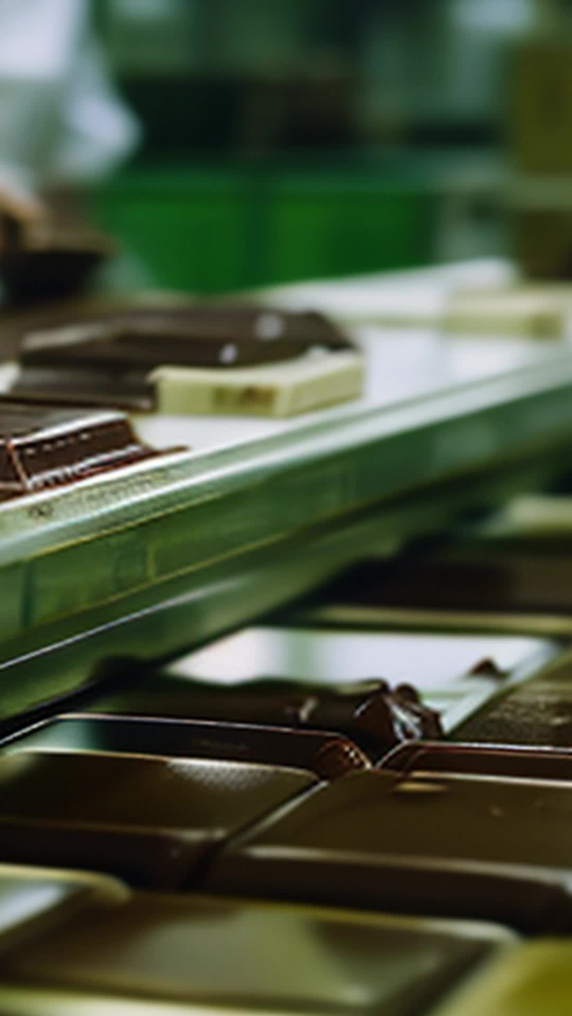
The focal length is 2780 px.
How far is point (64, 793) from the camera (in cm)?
44.1
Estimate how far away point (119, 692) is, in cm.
50.4
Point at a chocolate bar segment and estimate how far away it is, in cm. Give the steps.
Position in the image: (198, 742)
Edges: (12, 738), (366, 757)
Apparent size = sqrt((366 - 12)**2 + (757 - 738)**2) = 355 px
True size ~ 6.0 cm
Depth = focal length * true size / apparent size = 2780 * 6.0 / 355 = 47.0 cm
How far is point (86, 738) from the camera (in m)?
0.47
